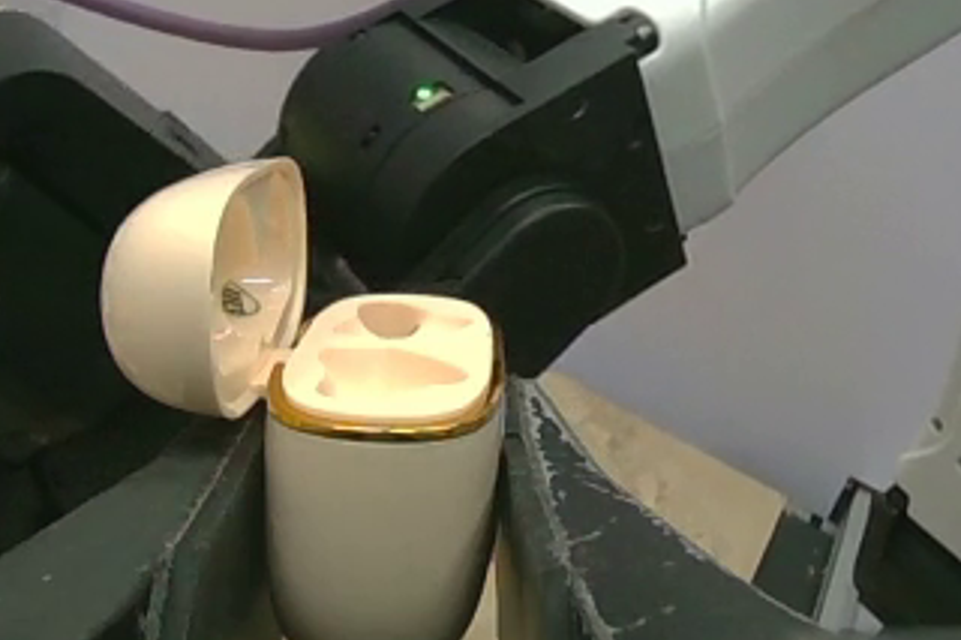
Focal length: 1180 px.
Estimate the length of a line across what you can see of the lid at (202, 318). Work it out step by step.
Real size ≈ 2.3 cm
Endpoints: (202, 175), (202, 413)
Size in pixels = 413 - 175 = 238 px
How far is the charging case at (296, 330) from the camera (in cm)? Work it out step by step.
Real size ≈ 5.0 cm
Endpoints: (199, 174), (472, 613)
Size in pixels = √((472 - 199)² + (613 - 174)²) = 517 px
Depth = focal length · real size / size in pixels = 1180 · 5.0 / 517 = 11.4 cm
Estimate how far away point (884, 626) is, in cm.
47.9
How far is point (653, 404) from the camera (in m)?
0.834
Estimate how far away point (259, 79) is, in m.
0.923
